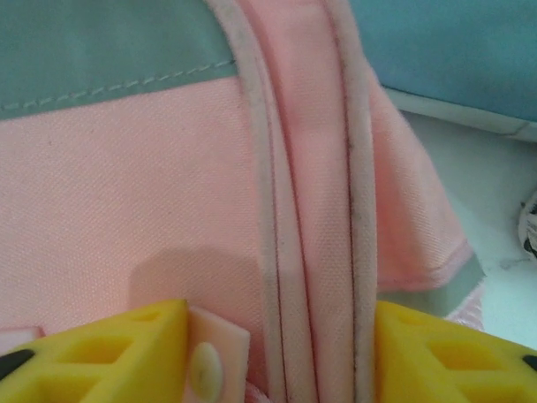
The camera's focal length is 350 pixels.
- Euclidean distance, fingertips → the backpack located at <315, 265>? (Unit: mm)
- About 24 mm from the backpack located at <315, 265>.
